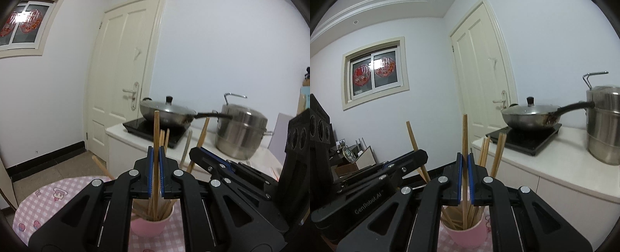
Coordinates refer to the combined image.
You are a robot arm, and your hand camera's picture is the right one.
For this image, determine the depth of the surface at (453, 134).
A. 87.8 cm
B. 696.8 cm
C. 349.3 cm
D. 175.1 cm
D

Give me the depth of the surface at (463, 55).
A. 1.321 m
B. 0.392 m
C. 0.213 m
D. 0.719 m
A

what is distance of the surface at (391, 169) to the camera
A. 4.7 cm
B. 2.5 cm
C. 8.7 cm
C

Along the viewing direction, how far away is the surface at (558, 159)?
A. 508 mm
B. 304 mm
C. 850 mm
B

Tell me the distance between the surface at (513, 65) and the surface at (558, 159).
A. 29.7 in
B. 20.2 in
A

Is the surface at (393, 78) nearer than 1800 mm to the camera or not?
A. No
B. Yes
B

